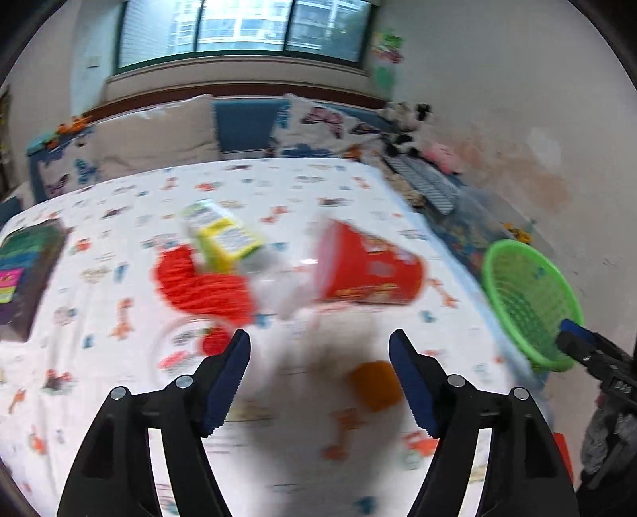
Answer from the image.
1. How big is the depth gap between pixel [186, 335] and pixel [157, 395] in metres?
around 0.113 meters
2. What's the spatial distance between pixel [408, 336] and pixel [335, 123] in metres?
around 1.113 meters
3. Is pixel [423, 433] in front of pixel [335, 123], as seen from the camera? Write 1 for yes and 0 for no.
1
